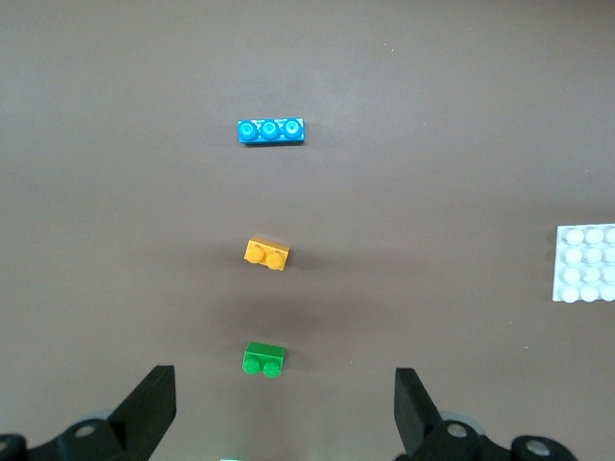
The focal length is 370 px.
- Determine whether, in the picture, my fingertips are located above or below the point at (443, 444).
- above
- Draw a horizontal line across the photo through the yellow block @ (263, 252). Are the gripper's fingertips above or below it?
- below
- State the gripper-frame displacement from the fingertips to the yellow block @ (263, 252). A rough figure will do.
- 61 mm left, then 1 mm up, then 399 mm forward
